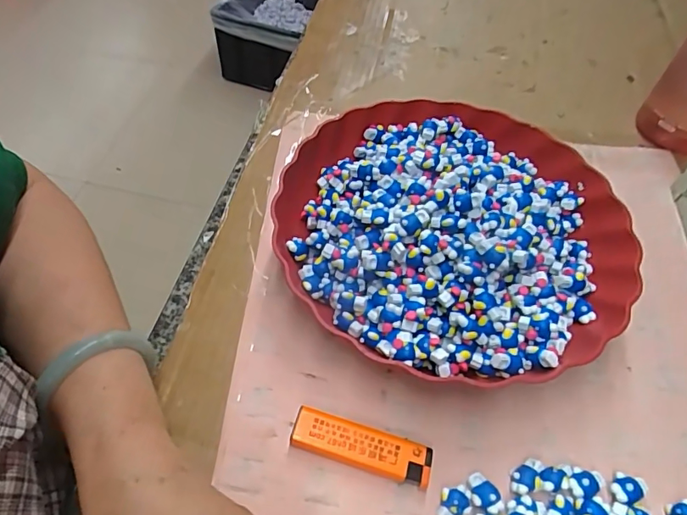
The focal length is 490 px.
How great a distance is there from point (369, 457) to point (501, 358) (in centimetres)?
9.7

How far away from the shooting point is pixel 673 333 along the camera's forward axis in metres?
0.36

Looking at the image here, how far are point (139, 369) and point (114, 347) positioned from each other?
1.8 centimetres

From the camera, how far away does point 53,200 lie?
1.052 feet

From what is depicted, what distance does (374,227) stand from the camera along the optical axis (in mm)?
341

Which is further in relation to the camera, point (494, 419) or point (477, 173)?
point (477, 173)

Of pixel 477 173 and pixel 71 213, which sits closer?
pixel 71 213

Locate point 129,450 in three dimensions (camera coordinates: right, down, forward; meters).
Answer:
(-0.093, 0.084, 0.206)

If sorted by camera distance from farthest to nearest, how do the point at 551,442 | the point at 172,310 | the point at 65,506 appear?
the point at 172,310 > the point at 551,442 > the point at 65,506

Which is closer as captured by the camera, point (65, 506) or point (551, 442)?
point (65, 506)

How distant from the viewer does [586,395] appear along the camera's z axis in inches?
13.00

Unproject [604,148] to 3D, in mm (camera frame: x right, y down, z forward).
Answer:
(241, -102, 475)

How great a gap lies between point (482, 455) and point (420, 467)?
0.04 meters

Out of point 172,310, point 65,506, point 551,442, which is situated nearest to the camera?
point 65,506

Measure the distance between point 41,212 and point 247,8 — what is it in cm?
184.7

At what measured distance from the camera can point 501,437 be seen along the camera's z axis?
1.012 ft

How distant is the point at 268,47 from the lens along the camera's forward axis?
5.370ft

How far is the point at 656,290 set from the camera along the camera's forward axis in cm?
38.2

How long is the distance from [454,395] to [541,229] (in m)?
0.13

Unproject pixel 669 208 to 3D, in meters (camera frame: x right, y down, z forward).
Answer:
(0.278, -0.042, 0.444)

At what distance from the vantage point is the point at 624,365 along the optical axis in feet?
1.13

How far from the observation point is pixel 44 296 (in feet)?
0.86

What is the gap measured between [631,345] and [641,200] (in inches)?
5.88
